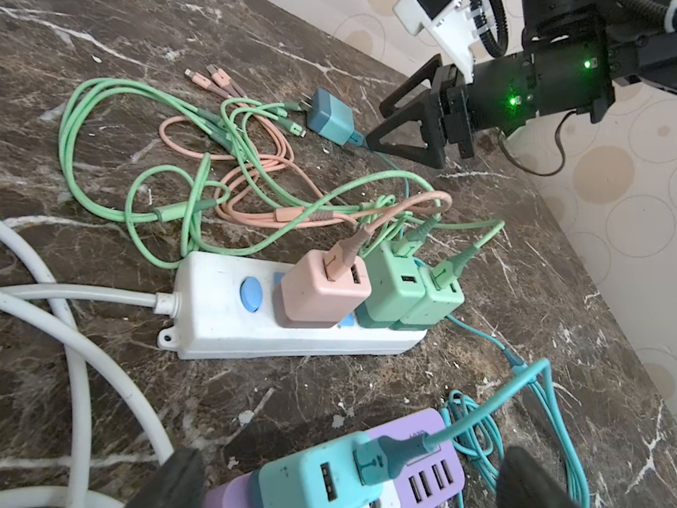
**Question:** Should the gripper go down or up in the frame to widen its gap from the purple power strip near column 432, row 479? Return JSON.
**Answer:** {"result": "up"}

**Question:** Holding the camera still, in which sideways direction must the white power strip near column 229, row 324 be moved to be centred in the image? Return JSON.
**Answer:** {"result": "right"}

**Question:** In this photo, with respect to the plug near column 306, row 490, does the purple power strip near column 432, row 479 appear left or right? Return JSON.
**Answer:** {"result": "right"}

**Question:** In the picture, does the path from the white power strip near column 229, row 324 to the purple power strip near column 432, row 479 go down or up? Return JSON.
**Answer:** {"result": "down"}

